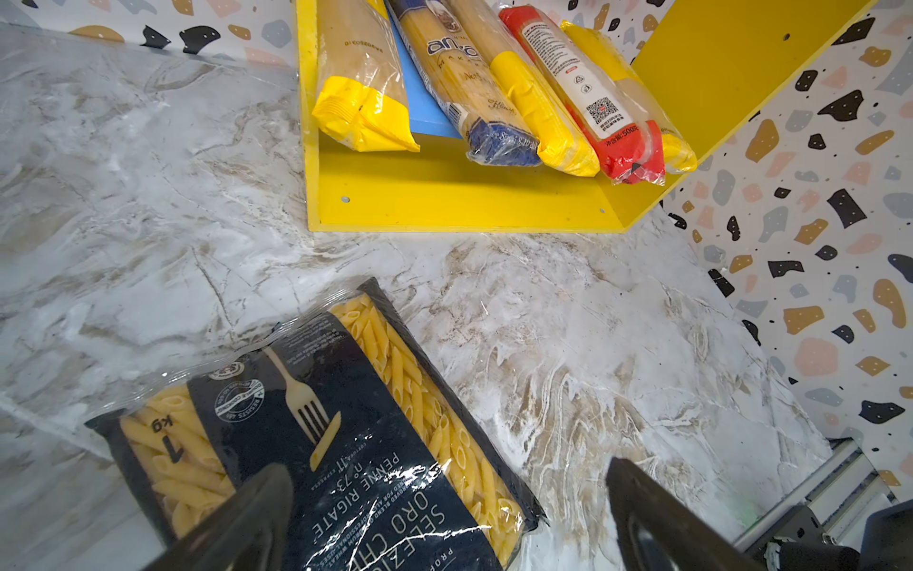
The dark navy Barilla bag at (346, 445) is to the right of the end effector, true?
No
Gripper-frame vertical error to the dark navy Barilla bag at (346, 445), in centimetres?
Down by 10 cm
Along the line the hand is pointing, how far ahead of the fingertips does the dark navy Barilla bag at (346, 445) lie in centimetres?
10 cm
